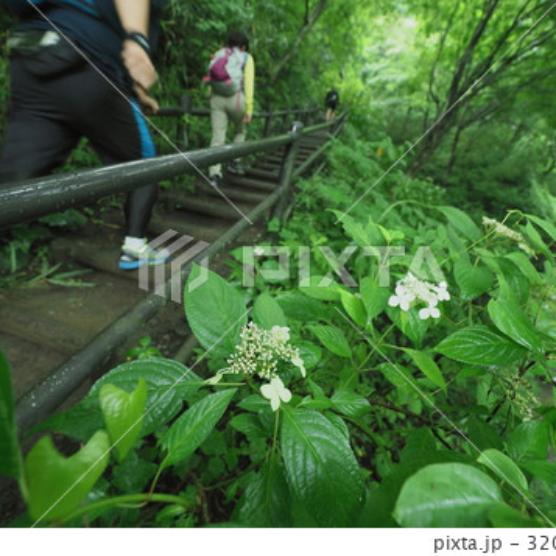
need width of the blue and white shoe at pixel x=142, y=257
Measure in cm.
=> 10.7 centimeters.
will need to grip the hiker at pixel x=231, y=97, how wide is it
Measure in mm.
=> 385 millimeters.
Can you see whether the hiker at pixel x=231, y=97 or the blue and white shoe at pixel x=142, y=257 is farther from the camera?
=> The hiker.
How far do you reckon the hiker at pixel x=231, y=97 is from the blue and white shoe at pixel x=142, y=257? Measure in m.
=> 2.102 meters.
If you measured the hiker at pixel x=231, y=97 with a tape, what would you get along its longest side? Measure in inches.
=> 55.6 inches.
